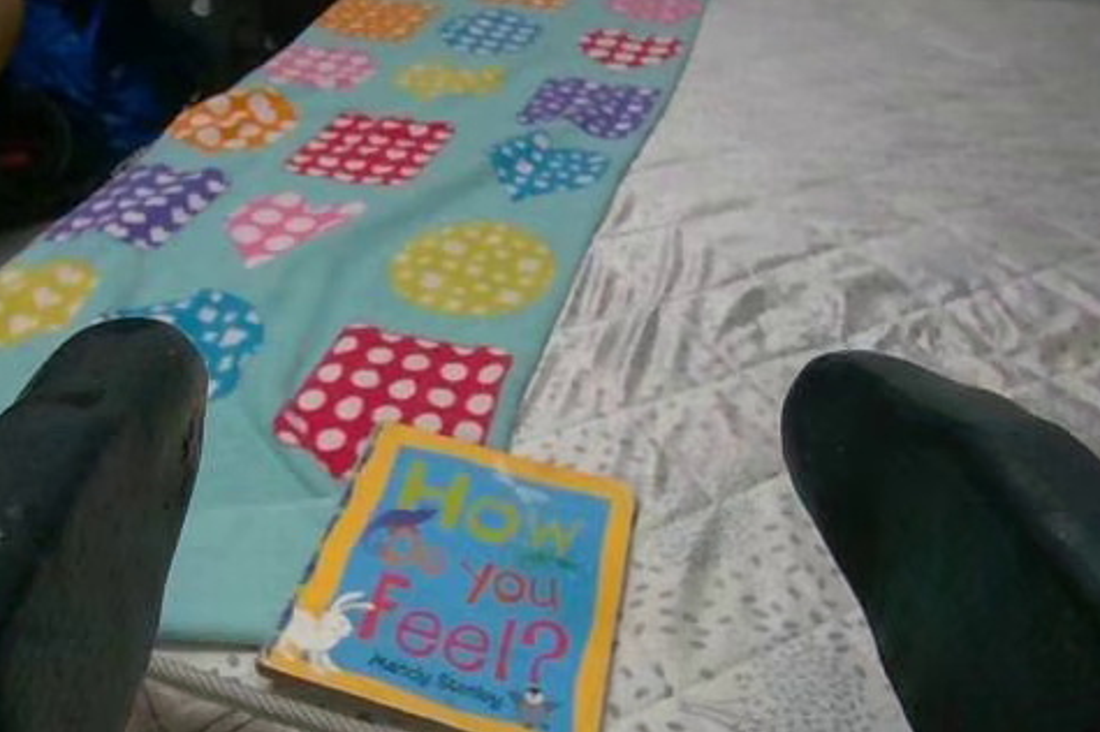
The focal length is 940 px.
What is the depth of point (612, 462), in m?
0.624
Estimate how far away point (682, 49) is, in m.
1.199
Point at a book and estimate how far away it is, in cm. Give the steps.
Pixel: (459, 598)
Endpoints: (321, 543), (614, 631)
Size in pixels = √((614 − 321)² + (631 − 543)²) = 306 px
Physical size ≈ 17.4 cm
Distance from the camera = focal length × physical size / size in pixels = 940 × 17.4 / 306 = 53.5 cm
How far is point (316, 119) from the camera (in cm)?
102.7
